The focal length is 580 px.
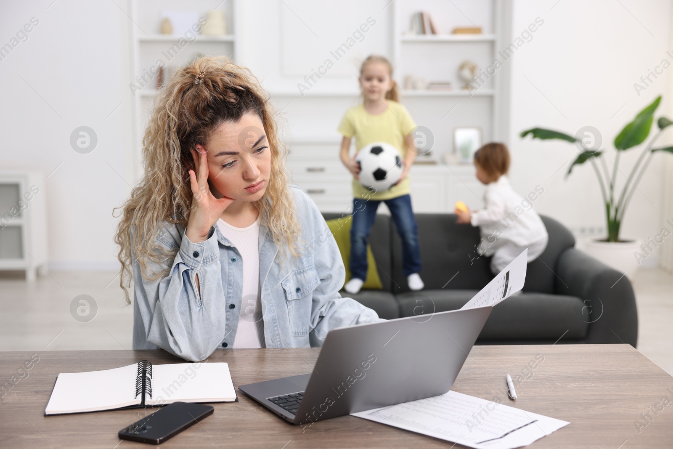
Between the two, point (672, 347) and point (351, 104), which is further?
point (351, 104)

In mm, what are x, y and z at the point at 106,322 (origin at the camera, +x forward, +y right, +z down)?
(3314, -1327, 567)

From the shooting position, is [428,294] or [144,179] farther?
[428,294]

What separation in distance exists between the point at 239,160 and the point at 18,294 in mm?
3522

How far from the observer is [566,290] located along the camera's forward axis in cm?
264

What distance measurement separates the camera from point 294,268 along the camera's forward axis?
1289 millimetres

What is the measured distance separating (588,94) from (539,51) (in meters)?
0.54

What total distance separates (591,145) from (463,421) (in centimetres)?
450

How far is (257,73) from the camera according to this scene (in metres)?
5.05

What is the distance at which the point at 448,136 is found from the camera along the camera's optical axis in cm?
525

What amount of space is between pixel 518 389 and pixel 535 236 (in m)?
1.95

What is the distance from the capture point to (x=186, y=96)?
1.21 m

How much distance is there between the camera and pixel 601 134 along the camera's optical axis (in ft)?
15.5

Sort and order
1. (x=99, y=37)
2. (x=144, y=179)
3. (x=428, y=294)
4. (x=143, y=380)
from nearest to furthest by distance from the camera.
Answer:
(x=143, y=380) < (x=144, y=179) < (x=428, y=294) < (x=99, y=37)

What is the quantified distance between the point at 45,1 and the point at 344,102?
2.53 meters

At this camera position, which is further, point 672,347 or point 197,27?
point 197,27

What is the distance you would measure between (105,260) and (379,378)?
14.6ft

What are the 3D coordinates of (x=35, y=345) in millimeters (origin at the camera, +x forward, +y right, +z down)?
(2922, -1526, 613)

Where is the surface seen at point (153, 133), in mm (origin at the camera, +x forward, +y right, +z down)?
(1244, -395, -197)

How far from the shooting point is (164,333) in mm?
1124

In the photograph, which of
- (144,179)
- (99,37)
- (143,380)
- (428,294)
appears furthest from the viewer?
(99,37)

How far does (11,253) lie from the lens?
4.50m

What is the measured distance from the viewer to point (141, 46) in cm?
497
